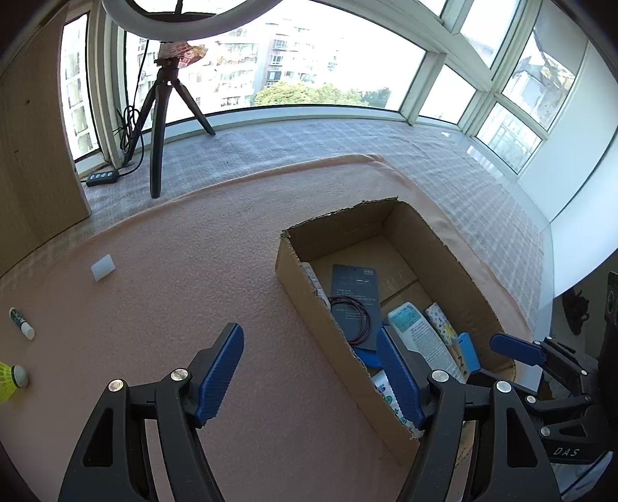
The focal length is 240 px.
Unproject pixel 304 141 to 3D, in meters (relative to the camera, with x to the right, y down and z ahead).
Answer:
(-0.011, -0.245, 0.432)

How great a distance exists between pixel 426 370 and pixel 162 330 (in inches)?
8.42

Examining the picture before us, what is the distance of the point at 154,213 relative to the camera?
25.2 cm

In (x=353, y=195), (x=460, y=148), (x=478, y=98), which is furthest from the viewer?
(x=478, y=98)

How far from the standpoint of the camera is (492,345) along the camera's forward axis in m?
0.158

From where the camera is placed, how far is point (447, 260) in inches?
9.61

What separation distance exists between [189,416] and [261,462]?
14.7 cm

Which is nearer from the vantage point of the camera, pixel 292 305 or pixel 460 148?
pixel 292 305

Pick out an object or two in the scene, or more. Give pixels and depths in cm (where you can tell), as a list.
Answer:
- white block (102, 267)
- yellow shuttlecock (10, 380)
- small lip-balm stick (21, 322)
- box wall (309, 297): 18.5 cm
- tripod (158, 127): 22.8 cm
- wooden panel (34, 146)

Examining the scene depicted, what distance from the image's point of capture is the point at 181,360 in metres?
0.176

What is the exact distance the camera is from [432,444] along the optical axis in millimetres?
42

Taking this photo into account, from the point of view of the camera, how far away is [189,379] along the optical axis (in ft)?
0.222

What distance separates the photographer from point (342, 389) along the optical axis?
0.196 meters

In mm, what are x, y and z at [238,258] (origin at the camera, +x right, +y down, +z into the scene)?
(-77, -6, 248)

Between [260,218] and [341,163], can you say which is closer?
[260,218]

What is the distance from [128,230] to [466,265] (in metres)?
0.498

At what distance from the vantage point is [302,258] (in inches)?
9.78

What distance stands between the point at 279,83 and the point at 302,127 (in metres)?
0.126
